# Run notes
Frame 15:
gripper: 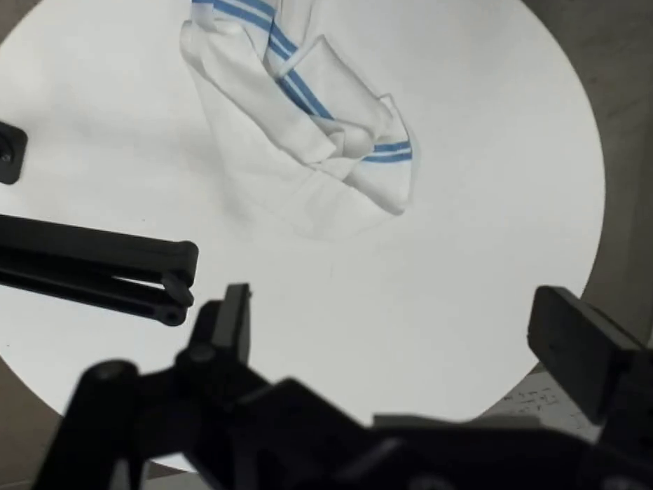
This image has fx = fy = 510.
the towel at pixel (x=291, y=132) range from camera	57.4 cm
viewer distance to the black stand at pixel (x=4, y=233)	45.1 cm
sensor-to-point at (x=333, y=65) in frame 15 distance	57.7 cm
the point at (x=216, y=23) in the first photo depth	52.1 cm
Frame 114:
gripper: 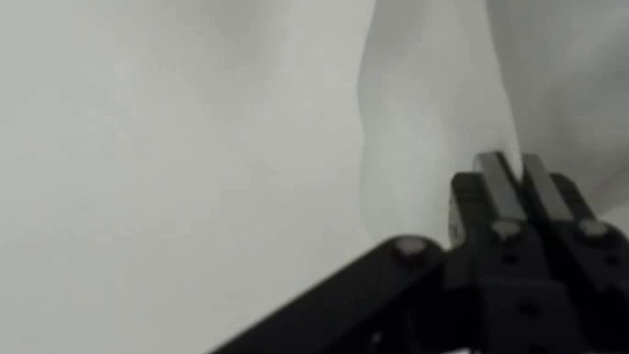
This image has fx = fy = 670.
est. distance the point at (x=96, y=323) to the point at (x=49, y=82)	15.5 cm
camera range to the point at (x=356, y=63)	32.6 cm
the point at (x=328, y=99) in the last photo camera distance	33.7 cm
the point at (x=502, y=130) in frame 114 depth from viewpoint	17.0 cm
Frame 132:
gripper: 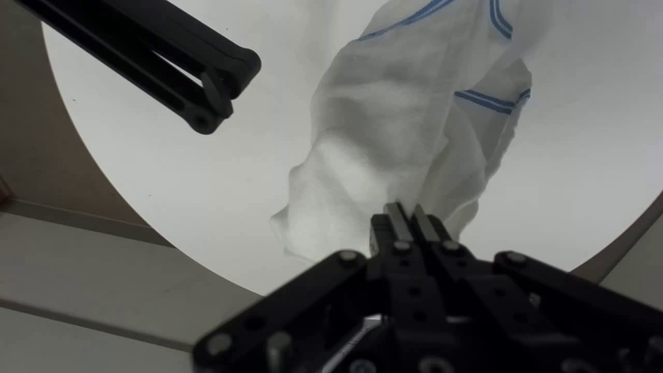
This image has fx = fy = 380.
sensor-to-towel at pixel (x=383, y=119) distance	18.5 cm
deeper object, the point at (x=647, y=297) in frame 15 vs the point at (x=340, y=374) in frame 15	the point at (x=647, y=297) in frame 15
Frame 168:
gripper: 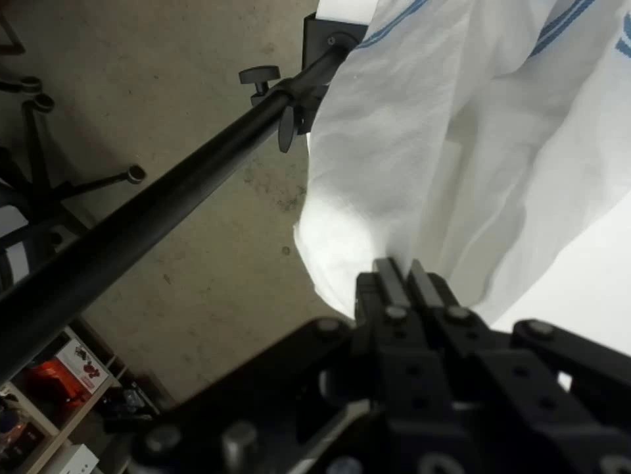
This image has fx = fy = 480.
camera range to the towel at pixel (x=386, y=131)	18.2 cm
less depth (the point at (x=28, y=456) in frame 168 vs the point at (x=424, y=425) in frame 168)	the point at (x=424, y=425) in frame 168
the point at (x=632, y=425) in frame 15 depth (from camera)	9.2 cm
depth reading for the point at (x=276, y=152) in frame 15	56.6 cm
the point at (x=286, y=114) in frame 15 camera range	56.9 cm
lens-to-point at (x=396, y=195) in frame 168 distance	17.3 cm
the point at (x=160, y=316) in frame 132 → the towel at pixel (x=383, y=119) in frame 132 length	189.2 cm
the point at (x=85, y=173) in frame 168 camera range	179.4 cm
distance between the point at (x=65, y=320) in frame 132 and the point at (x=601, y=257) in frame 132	220.0 cm
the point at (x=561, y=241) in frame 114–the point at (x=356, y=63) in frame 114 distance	21.3 cm
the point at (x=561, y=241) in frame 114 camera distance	12.5 cm
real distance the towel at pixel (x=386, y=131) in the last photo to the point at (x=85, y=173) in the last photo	185.2 cm
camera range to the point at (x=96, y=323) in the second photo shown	44.0 cm
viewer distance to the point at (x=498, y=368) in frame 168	10.0 cm
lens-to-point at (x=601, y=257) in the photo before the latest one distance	130.7 cm
